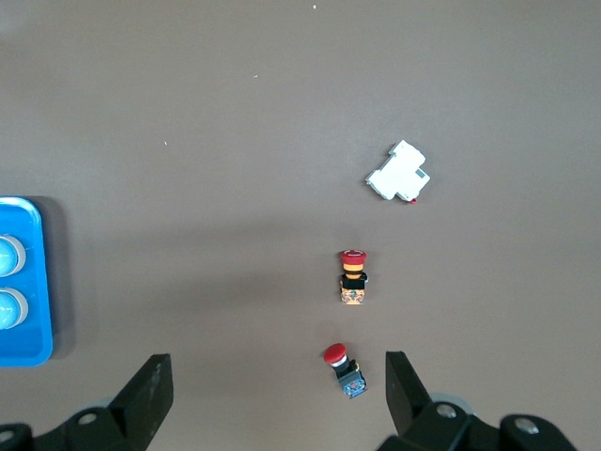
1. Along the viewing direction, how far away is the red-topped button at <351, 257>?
approximately 53.3 cm
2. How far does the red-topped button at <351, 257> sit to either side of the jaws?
8.6 cm to the right
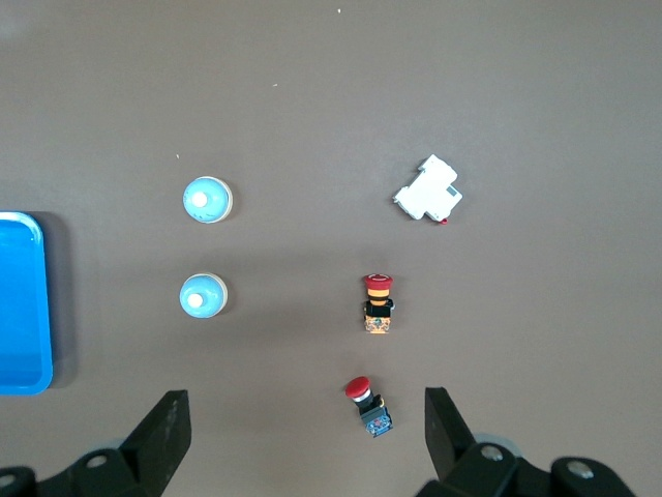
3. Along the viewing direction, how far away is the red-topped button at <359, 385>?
approximately 56.5 cm
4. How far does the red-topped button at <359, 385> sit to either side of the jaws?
5.1 cm to the right
